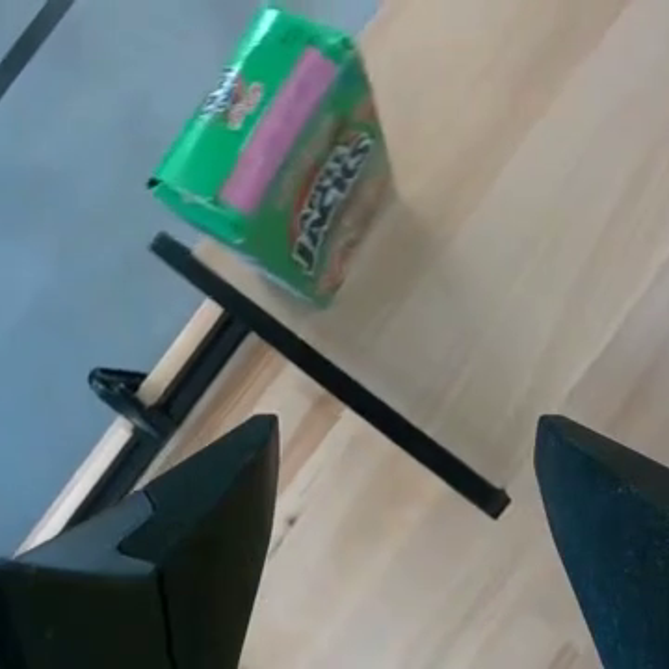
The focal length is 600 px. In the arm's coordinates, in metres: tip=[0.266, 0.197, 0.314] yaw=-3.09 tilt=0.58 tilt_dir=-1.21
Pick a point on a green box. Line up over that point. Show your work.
Green box: at (274, 158)
Going straight down, the gripper lands at: (457, 453)
Error right in the image ≈ -0.048 m
Error up in the image ≈ 0.089 m
Image right, in the arm's axes = (cos(yaw), sin(yaw)) = (cos(-3.09), sin(-3.09)) = (-0.999, -0.052)
Image up, in the arm's axes = (-sin(yaw), cos(yaw)) = (0.052, -0.999)
Move = error right × image right + error up × image up = -0.048 × (-0.999, -0.052) + 0.089 × (0.052, -0.999) = (0.053, -0.086) m
New position = tip + move = (0.266, 0.197) + (0.053, -0.086) = (0.319, 0.111) m
Length of the move = √(0.053² + (-0.086)²) = 0.101 m
Lined up to begin with (within 0.02 m)? 0.101 ≥ 0.02, so no
